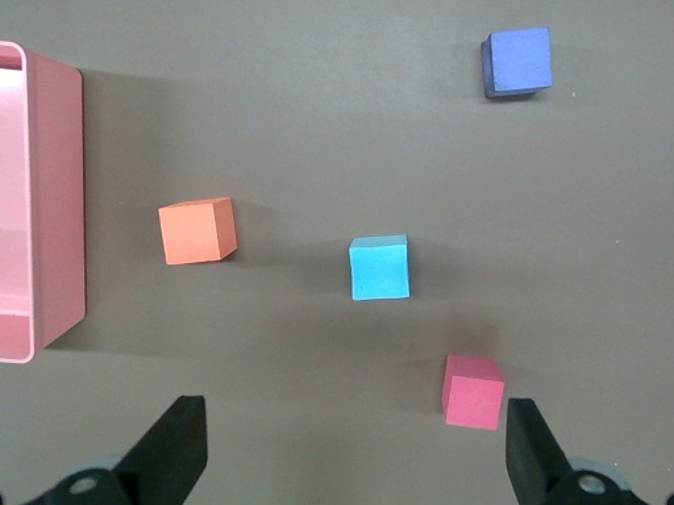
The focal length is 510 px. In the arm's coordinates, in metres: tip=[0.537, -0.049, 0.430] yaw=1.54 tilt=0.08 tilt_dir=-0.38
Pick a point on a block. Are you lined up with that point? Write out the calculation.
Block: at (198, 228)
Where the gripper would land: (393, 207)
Gap right in the picture: about -0.208 m
Gap up in the picture: about -0.010 m
Picture right, in the arm's axes = (cos(yaw), sin(yaw)) = (cos(1.54), sin(1.54)) = (0.031, 1.000)
Picture up, in the arm's axes = (-sin(yaw), cos(yaw)) = (-1.000, 0.031)
Move = gap right * picture right + gap up * picture up = -0.208 * (0.031, 1.000) + (-0.010) * (-1.000, 0.031) = (0.004, -0.208) m
Goal = tip + move = (0.537, -0.049) + (0.004, -0.208) = (0.541, -0.257) m
Distance to move = sqrt(0.004^2 + (-0.208)^2) = 0.208 m
Lined up (within 0.02 m)? 0.208 >= 0.02, so no
